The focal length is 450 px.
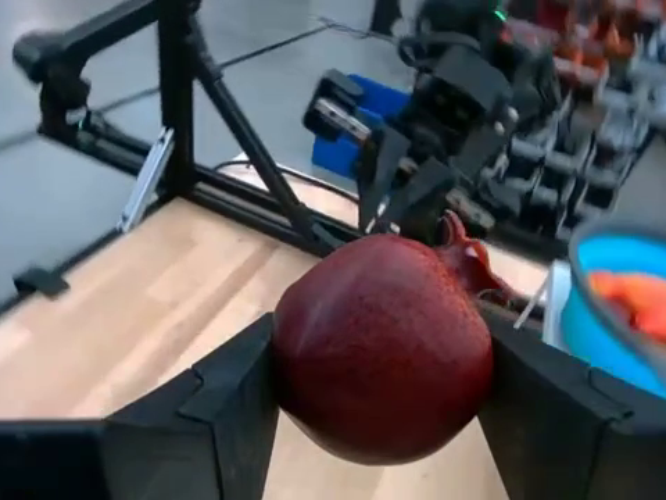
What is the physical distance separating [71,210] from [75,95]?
1.313 metres

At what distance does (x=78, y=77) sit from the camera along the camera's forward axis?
0.676 metres

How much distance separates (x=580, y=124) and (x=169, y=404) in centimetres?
217.8

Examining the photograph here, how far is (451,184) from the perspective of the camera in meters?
0.338

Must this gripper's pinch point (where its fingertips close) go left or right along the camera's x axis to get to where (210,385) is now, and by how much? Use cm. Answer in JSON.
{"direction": "left", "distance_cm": 2.8}

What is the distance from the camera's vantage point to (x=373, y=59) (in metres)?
4.049

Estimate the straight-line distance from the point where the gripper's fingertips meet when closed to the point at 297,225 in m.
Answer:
0.512

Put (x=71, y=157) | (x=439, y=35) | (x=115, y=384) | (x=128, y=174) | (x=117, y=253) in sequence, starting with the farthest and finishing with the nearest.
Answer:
(x=71, y=157)
(x=128, y=174)
(x=117, y=253)
(x=115, y=384)
(x=439, y=35)

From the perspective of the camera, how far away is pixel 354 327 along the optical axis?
0.250ft

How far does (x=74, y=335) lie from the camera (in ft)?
1.521

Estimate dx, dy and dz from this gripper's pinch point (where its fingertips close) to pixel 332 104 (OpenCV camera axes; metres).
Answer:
(-0.010, -0.135, 0.250)

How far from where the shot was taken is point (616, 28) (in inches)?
67.22

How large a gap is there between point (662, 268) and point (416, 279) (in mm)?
454

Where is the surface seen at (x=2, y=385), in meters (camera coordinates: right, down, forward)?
(-0.308, 0.126, 0.408)

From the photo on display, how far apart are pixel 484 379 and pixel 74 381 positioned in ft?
1.487

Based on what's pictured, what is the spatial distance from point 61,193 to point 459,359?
2.176 m

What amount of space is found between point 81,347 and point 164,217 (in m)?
0.239

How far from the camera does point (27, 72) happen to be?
65.3 centimetres

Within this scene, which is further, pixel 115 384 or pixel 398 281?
pixel 115 384

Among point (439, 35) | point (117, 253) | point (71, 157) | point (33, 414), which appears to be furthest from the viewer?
point (71, 157)

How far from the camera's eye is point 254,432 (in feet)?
0.253

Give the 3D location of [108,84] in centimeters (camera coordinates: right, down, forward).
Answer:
(-140.2, -103.6, 277.2)

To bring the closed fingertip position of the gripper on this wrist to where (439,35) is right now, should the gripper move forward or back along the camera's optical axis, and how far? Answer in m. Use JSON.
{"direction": "forward", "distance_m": 0.240}

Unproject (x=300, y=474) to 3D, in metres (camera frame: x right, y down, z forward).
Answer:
(-0.030, 0.203, 0.403)

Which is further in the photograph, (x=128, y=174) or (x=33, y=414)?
(x=128, y=174)

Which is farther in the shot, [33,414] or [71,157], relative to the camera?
[71,157]

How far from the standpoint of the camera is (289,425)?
0.437m
